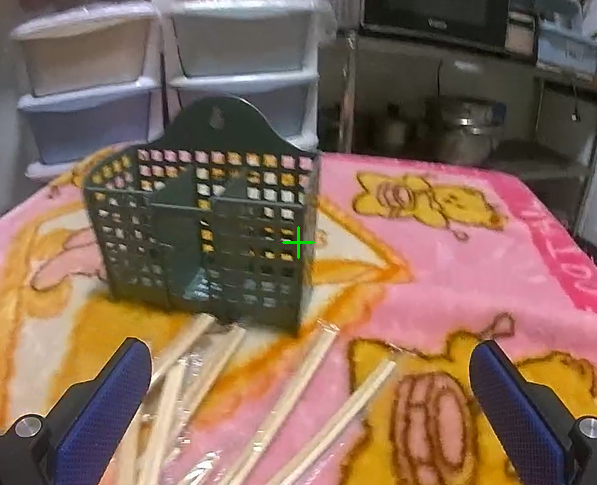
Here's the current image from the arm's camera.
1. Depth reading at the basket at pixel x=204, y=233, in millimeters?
273
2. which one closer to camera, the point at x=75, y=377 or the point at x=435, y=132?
point at x=75, y=377
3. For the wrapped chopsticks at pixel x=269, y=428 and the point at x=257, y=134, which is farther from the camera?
point at x=257, y=134
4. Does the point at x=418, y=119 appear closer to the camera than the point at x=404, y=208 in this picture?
no
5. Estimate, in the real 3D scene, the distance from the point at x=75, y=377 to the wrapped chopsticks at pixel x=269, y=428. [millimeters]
146
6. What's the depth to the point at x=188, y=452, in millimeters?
198
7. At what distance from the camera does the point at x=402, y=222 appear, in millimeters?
452
